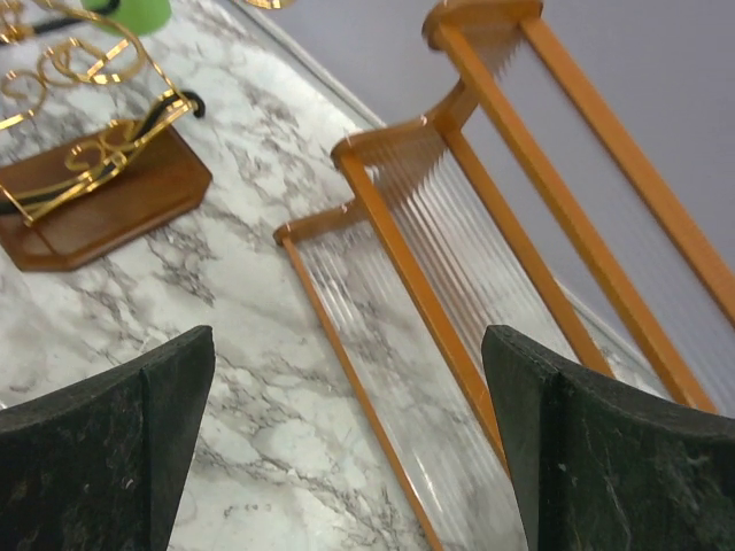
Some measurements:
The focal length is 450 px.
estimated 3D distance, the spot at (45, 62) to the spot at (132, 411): 62.9 centimetres.
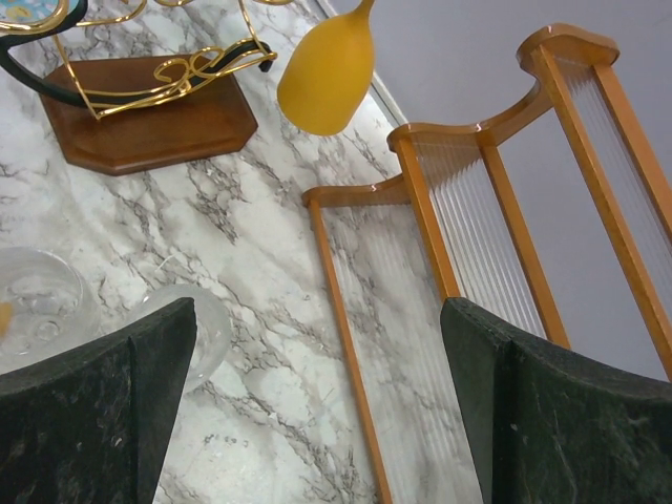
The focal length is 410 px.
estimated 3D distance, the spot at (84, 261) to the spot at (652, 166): 51.1 centimetres.
